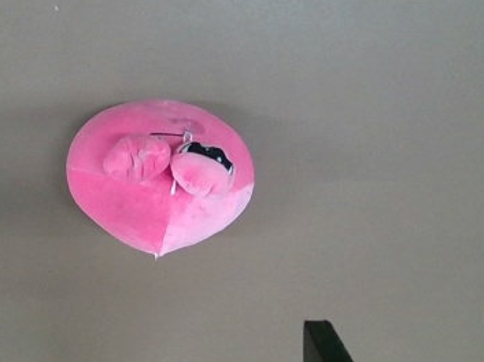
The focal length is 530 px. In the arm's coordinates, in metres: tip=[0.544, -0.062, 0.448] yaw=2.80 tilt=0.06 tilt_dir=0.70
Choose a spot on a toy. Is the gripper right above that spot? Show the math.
Toy: pixel (159, 170)
Where the gripper would land: (177, 150)
Error right in the image ≈ -0.016 m
Error up in the image ≈ -0.017 m
Image right, in the arm's axes = (cos(yaw), sin(yaw)) = (cos(2.80), sin(2.80)) = (-0.942, 0.335)
Image up, in the arm's axes = (-sin(yaw), cos(yaw)) = (-0.335, -0.942)
Move = error right · image right + error up · image up = -0.016 · (-0.942, 0.335) + (-0.017) · (-0.335, -0.942) = (0.021, 0.011) m
Target = tip + move = (0.544, -0.062) + (0.021, 0.011) = (0.565, -0.051) m
Length of the move = √(0.021² + 0.011²) = 0.024 m
Lined up (within 0.02 m)? 0.024 ≥ 0.02, so no
